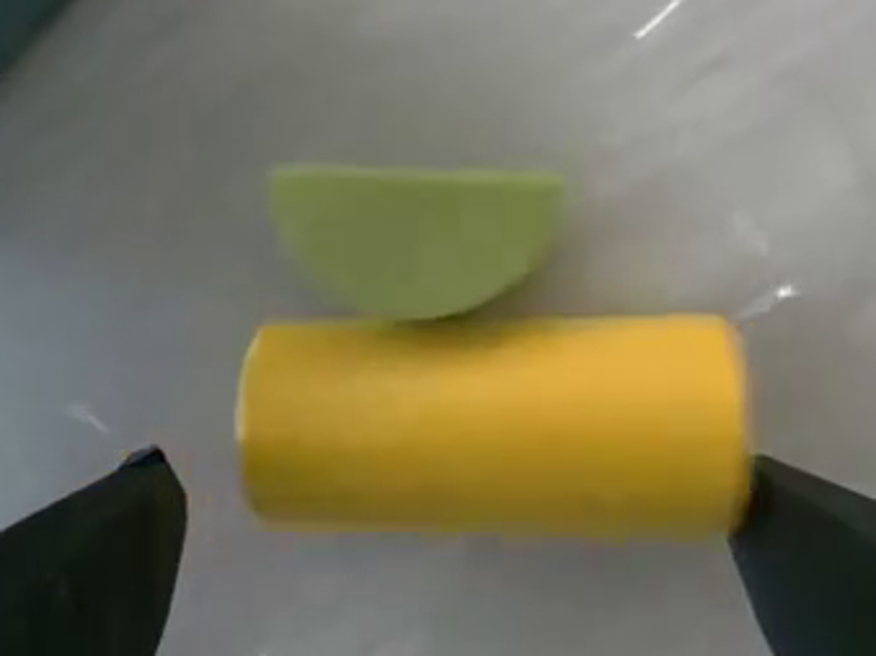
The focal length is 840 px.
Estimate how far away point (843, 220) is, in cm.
12.7
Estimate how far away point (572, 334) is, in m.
0.11
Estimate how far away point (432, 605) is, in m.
0.14
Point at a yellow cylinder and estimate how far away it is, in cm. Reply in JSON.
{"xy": [494, 419], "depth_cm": 10.6}
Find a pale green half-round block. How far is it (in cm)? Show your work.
Pixel: (412, 238)
Endpoints: (281, 241), (550, 248)
Apparent size = √((550 - 281)² + (248 - 241)²) = 269 px
True size ≈ 3.5 cm
Distance = focal length × true size / apparent size = 840 × 3.5 / 269 = 10.9 cm
